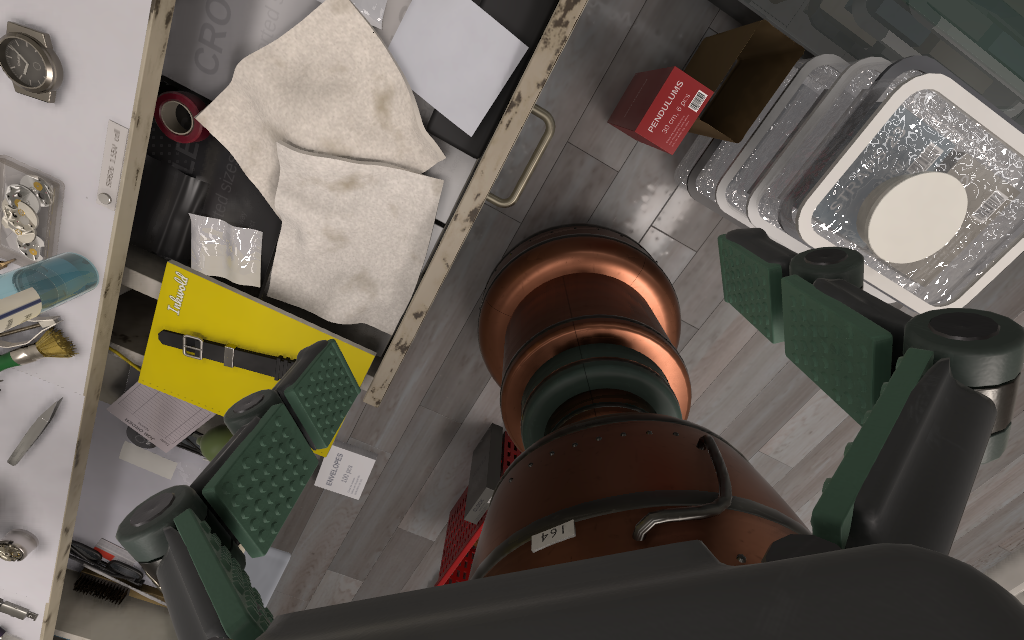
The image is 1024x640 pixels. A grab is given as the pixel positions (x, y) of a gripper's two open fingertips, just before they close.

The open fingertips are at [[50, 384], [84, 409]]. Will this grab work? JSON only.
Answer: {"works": false, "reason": "slips"}

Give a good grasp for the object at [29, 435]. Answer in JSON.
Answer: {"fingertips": [[15, 418], [55, 443]]}

